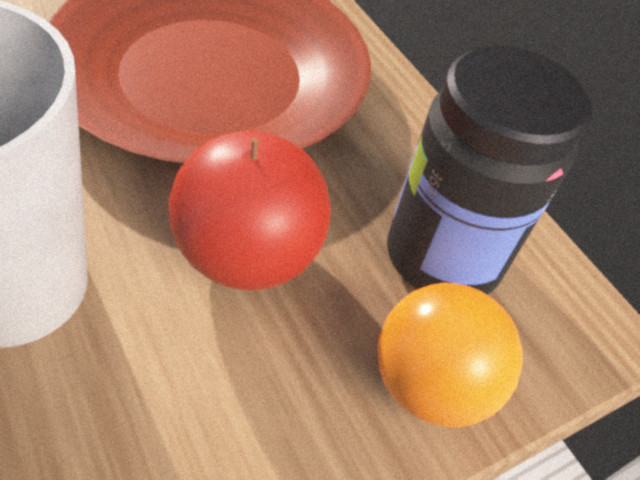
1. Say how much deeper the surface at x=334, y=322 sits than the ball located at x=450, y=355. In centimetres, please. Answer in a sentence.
My estimate is 6 centimetres.
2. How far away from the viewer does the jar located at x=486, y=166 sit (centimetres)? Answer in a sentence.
The jar located at x=486, y=166 sits about 24 centimetres away.
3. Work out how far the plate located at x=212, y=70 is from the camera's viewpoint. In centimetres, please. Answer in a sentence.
The depth is 39 centimetres.
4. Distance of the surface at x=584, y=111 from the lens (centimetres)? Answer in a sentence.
The camera is 24 centimetres from the surface at x=584, y=111.
